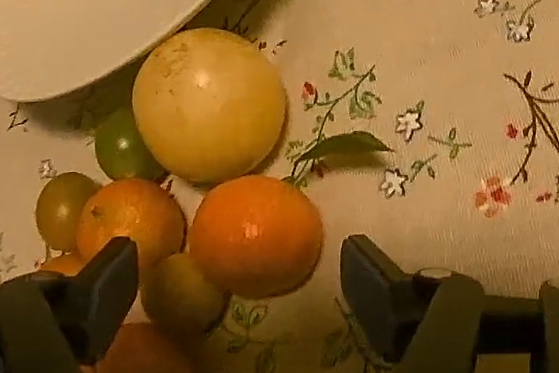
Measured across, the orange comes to 4 cm.
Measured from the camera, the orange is 16 cm away.
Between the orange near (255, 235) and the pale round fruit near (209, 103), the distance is 4 cm.
